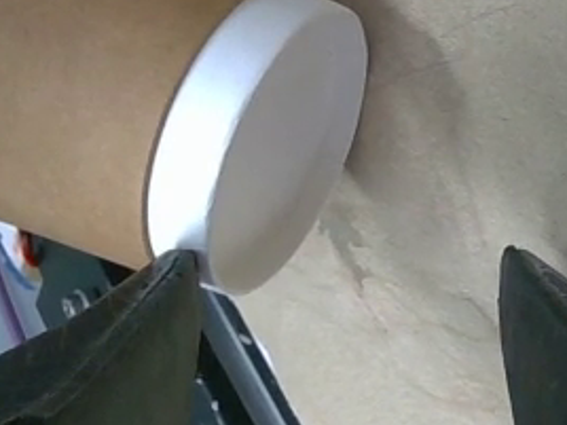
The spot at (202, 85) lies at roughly 0.139 metres from the camera.
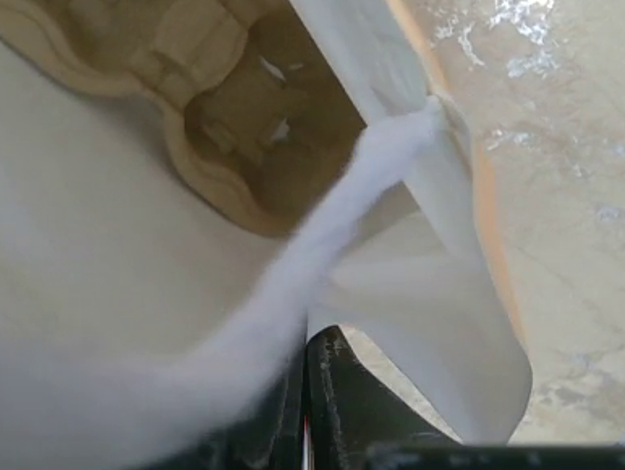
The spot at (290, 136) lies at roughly 0.233 metres from the camera.
